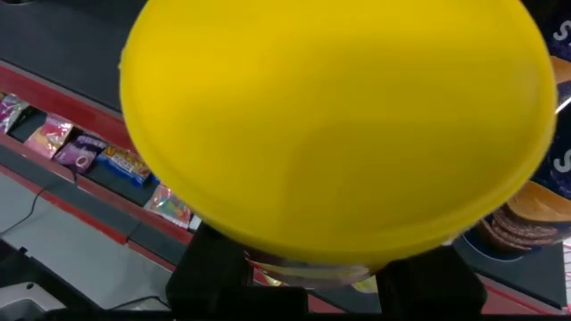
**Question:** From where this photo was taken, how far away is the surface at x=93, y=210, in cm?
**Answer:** 113.4 centimetres

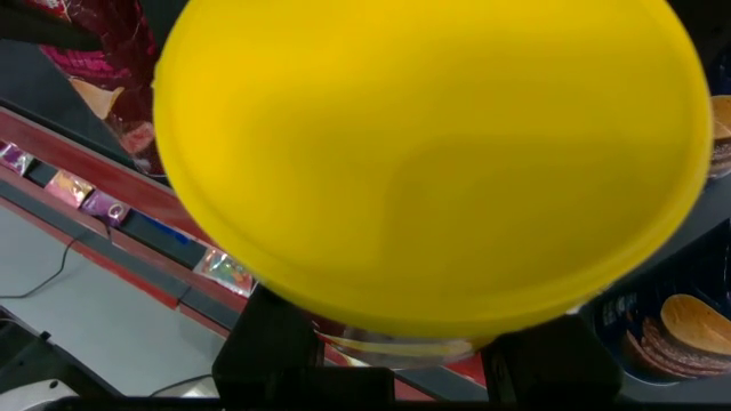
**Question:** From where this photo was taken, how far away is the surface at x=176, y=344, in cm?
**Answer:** 111.0 centimetres

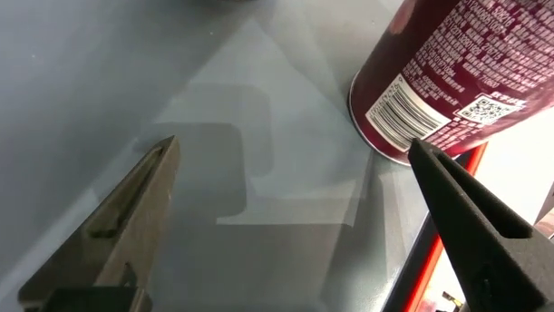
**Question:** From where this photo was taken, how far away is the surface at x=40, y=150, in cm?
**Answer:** 13.0 centimetres

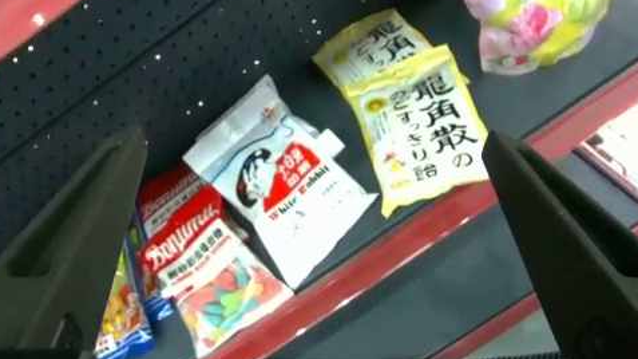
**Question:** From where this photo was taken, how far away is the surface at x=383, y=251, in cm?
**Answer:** 48.0 centimetres

